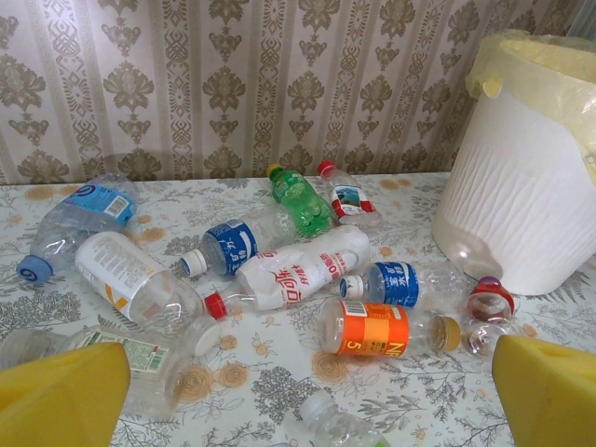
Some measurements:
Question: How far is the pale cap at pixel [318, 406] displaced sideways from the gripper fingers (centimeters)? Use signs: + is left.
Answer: -1.3

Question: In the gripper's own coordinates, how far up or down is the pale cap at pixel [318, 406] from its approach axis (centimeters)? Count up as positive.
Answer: -21.4

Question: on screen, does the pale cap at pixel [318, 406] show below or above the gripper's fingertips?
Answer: below

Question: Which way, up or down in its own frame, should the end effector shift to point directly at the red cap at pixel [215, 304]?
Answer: down

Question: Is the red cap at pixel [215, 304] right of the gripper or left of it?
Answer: left

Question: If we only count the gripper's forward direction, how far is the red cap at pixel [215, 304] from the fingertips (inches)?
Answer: 10.4

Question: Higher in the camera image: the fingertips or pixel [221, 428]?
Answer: the fingertips

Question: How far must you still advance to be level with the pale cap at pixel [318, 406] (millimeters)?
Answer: 149

